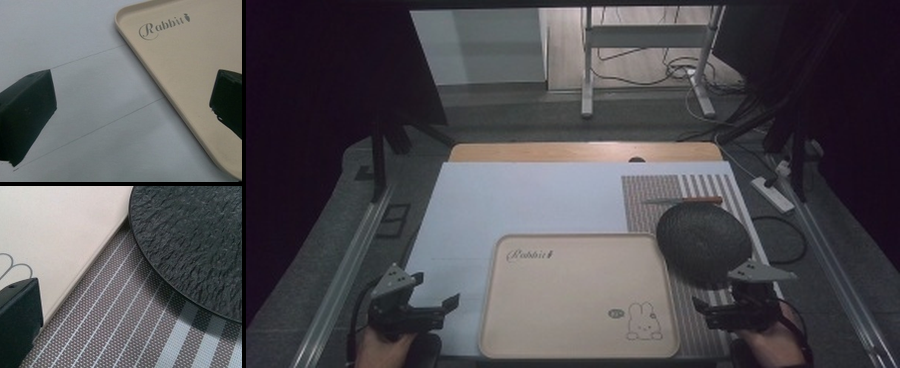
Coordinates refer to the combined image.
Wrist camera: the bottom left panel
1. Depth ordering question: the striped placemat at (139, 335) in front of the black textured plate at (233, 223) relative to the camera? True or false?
true
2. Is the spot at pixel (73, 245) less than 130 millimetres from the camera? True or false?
false
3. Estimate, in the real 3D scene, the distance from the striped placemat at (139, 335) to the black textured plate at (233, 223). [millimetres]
138 millimetres
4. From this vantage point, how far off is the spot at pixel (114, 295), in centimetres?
18.0 centimetres
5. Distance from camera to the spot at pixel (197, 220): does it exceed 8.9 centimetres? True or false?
true
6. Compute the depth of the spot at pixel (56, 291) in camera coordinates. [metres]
0.182 metres
